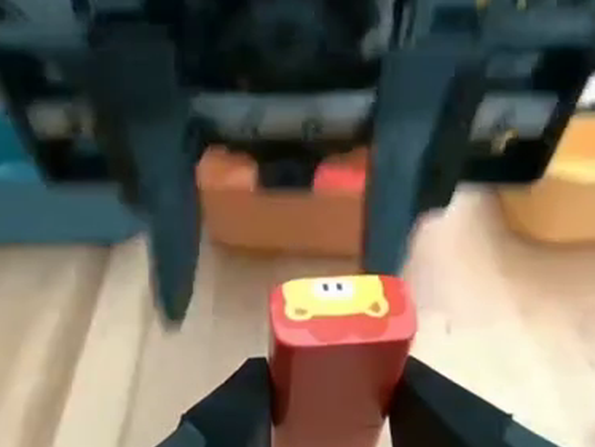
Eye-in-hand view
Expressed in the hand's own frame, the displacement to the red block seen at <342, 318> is 0.000 m right, 0.021 m up and 0.017 m back.
